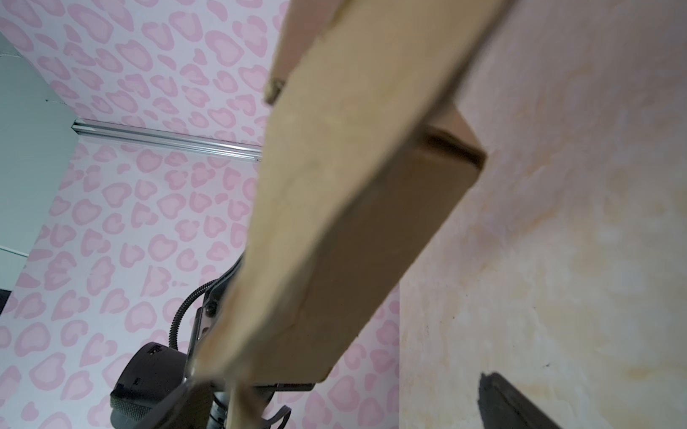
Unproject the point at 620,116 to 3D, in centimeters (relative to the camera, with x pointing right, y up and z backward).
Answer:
(20.2, 6.7, -21.1)

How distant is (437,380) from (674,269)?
349mm

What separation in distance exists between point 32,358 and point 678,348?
1.046m

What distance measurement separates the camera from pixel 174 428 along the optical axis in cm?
7.3

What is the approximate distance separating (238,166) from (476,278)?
0.727 metres

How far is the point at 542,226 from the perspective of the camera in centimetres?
26.8

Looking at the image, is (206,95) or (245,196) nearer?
(206,95)

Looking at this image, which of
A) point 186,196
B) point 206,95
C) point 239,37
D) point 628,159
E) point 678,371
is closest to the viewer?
point 678,371

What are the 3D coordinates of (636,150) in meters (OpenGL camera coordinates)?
(0.200, 0.041, -0.196)

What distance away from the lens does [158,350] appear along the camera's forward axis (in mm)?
258

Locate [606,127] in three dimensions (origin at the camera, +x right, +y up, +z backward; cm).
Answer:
(20.1, 6.2, -22.1)

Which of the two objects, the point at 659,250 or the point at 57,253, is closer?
the point at 659,250

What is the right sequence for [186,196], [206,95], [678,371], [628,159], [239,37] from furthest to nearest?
[186,196] → [206,95] → [239,37] → [628,159] → [678,371]

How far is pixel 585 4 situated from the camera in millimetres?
258

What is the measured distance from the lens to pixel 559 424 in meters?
0.220

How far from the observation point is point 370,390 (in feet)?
2.222

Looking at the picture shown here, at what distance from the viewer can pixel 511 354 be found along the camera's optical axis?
28.6cm

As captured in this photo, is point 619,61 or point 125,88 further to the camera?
point 125,88

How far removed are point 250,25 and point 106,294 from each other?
26.78 inches

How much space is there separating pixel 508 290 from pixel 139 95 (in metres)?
0.892

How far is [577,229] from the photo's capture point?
9.11 inches

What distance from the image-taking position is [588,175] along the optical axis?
0.753ft

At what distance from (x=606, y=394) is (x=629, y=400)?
0.015 metres
